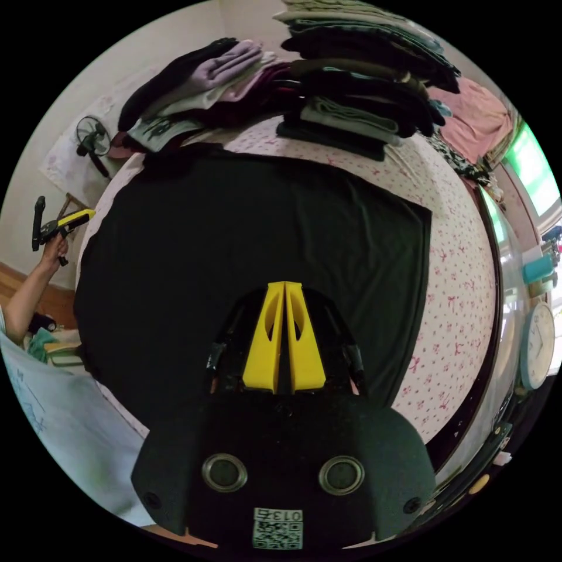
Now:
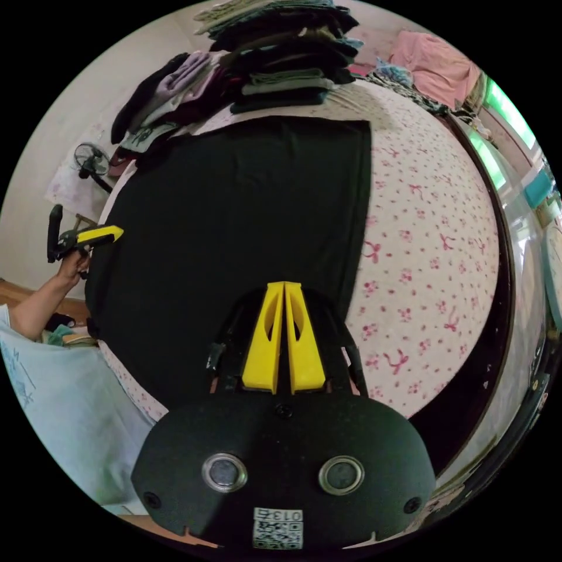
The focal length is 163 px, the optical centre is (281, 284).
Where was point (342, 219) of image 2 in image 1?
[401, 337]
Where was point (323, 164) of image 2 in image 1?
[393, 267]
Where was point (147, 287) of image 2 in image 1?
[177, 365]
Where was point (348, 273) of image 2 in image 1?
[395, 383]
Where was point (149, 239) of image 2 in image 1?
[171, 299]
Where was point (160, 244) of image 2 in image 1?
[192, 316]
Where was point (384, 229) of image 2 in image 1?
[424, 344]
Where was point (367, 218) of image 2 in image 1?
[417, 334]
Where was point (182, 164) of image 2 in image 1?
[214, 191]
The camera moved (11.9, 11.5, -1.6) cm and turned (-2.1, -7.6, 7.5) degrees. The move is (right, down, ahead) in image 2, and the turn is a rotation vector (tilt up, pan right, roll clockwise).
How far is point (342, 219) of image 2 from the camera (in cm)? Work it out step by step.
Same point in image 1: (401, 337)
Lens distortion: too large to triangulate
Depth by eye ≈ 17.1 cm
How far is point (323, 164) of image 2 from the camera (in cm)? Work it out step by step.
Same point in image 1: (393, 267)
Lens distortion: too large to triangulate
Depth by eye ≈ 19.1 cm
